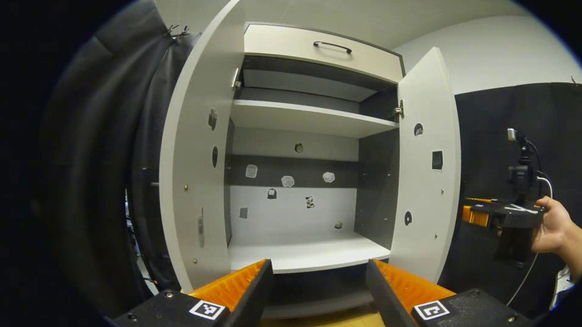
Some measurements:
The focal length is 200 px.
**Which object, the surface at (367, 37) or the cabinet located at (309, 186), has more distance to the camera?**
The surface at (367, 37)

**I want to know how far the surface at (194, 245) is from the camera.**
18.8 cm

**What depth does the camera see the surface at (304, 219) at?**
68.3 cm

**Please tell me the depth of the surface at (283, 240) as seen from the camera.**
61.4 cm

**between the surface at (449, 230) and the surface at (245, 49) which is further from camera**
The surface at (245, 49)

